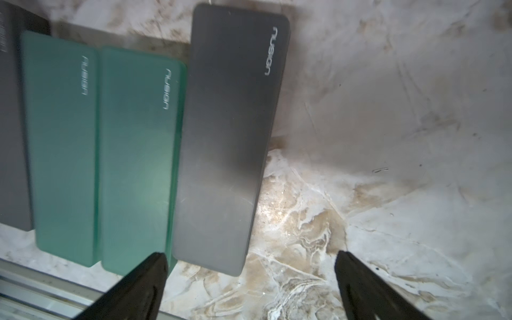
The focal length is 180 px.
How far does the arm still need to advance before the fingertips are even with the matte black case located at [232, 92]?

3in

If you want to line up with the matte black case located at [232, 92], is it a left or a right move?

Left

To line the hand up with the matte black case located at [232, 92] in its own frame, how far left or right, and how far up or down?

Left: 1in; up: 3in

